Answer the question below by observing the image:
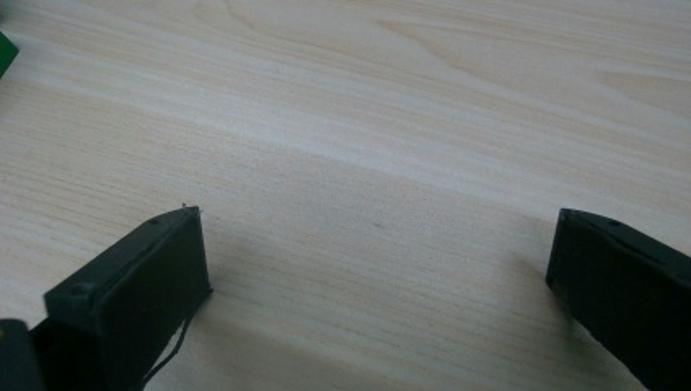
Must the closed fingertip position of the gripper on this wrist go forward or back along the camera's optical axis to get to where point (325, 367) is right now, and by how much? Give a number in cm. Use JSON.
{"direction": "back", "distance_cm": 2.4}

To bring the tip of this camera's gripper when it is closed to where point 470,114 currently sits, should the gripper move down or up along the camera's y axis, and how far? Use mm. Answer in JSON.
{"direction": "up", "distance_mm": 35}

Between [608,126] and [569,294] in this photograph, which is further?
[608,126]

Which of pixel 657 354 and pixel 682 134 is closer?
pixel 657 354

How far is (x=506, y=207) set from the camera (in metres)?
0.108

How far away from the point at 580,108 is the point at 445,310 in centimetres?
9.0

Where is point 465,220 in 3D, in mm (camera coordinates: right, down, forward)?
(36, 8, 106)

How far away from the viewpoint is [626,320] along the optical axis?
2.57 inches

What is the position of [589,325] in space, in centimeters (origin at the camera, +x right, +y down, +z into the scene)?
(5.2, 2.7, 7.4)

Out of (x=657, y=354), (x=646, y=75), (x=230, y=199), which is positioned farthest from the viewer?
(x=646, y=75)

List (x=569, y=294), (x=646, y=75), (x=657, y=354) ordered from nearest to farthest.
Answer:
(x=657, y=354)
(x=569, y=294)
(x=646, y=75)

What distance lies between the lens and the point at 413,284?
98 millimetres

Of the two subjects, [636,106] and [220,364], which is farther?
[636,106]

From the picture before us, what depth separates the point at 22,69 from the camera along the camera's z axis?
5.30 inches

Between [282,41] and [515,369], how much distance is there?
0.445 feet

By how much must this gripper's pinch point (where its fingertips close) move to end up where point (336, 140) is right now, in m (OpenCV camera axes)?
(-0.012, -0.025, 0.007)

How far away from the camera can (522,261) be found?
0.329 feet

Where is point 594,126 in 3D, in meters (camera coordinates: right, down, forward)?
(0.086, -0.024, 0.122)

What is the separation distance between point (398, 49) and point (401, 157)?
50mm

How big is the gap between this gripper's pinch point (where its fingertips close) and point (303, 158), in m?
0.029

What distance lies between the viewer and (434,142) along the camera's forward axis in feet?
0.390

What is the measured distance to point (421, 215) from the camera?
107 mm

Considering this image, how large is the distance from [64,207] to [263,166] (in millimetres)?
61

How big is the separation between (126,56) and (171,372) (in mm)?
119

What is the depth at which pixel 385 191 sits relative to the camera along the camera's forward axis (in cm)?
11.1

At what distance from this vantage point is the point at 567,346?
0.090 meters

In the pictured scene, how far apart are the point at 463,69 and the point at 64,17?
0.546 ft
